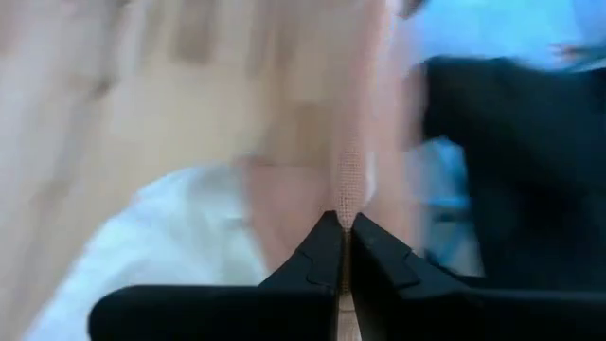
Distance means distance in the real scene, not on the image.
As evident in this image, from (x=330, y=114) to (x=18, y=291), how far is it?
316 mm

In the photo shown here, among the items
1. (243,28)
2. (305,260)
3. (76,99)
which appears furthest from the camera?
(243,28)

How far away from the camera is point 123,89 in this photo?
0.979ft

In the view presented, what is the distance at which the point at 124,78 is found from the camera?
0.302m

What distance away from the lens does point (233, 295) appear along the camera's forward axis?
0.034 metres

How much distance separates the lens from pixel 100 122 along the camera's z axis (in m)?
0.283

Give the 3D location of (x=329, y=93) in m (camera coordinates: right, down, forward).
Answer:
(0.029, -0.095, 0.360)

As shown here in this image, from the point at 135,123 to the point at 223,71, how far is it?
105 mm

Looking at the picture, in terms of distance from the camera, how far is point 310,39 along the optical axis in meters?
0.380

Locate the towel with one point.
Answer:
[349, 180]

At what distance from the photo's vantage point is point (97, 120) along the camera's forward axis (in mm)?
283

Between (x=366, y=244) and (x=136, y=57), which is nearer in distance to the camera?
(x=366, y=244)

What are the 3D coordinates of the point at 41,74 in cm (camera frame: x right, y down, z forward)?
(-24.7, -9.3, 28.3)

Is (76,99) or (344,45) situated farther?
(344,45)

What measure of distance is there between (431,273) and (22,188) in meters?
0.322

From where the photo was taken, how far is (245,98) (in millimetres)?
329

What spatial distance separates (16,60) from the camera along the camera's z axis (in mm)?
282

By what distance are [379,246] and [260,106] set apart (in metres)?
0.279
